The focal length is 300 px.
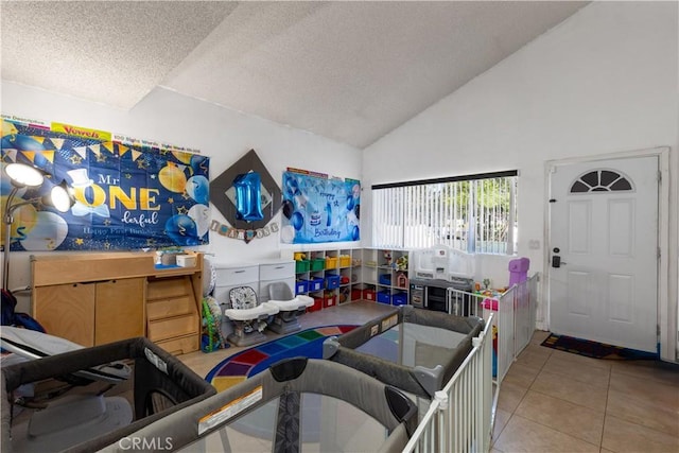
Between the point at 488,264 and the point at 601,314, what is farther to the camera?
the point at 488,264

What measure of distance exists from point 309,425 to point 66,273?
2.41m

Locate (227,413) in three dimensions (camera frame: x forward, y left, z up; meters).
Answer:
(0.99, 0.37, -0.61)

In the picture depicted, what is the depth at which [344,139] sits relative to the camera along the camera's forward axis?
5.38 m

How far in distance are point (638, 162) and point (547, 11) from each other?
2.03 metres

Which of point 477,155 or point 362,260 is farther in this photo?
point 362,260

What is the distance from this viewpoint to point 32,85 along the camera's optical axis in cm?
271

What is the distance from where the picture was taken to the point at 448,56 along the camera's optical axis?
3916mm

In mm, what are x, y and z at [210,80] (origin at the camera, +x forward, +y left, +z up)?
(3449, 1469, 1668)

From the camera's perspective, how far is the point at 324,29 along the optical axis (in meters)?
3.10

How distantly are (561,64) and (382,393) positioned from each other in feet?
15.1

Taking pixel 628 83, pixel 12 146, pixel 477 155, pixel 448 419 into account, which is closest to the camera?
pixel 448 419

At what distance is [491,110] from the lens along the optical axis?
4.34 m

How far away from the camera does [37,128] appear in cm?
273

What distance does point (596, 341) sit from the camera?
3.54 meters

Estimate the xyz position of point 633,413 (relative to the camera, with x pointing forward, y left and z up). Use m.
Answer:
(2.20, -2.14, -1.36)

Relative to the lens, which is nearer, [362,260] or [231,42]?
[231,42]

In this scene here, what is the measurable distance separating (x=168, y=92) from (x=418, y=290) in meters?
4.18

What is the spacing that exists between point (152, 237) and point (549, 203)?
15.8 ft

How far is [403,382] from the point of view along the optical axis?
1231 millimetres

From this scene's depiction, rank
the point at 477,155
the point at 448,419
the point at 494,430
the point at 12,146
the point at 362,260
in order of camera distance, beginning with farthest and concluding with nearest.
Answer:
the point at 362,260, the point at 477,155, the point at 12,146, the point at 494,430, the point at 448,419

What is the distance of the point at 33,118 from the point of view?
272 centimetres

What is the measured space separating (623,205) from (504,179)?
1287 millimetres
